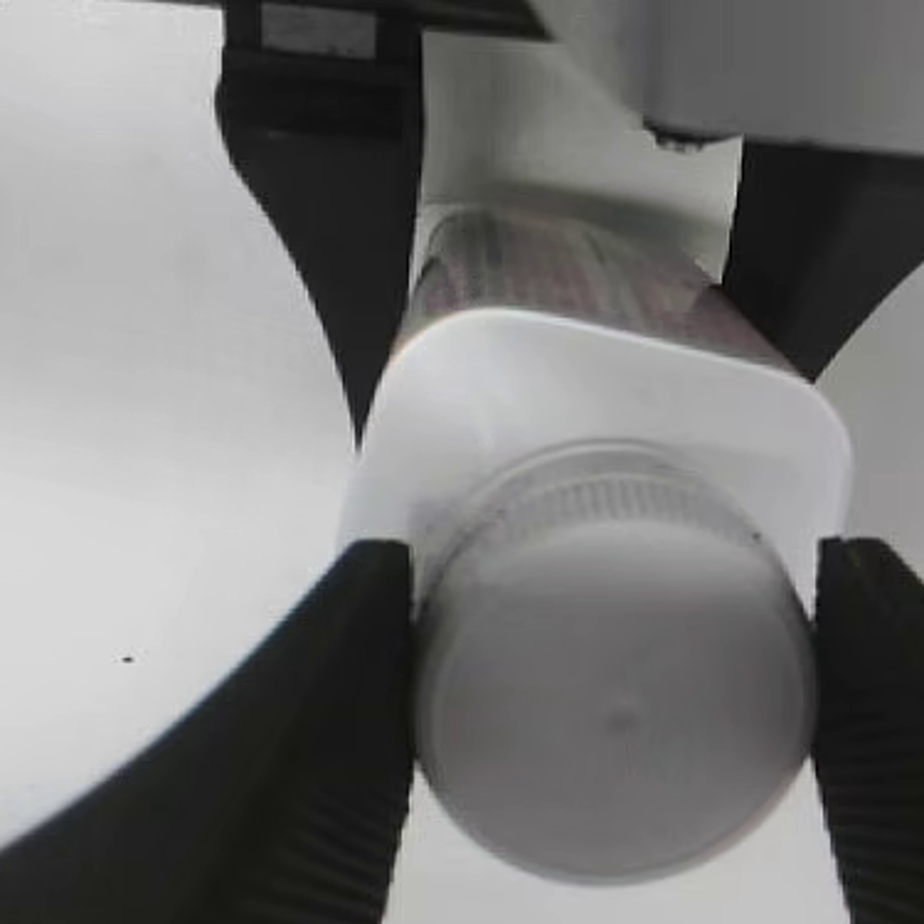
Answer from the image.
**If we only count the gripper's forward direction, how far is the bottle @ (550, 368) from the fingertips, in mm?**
Approx. 17 millimeters.

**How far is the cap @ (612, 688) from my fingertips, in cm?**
Approx. 1.4 centimeters.

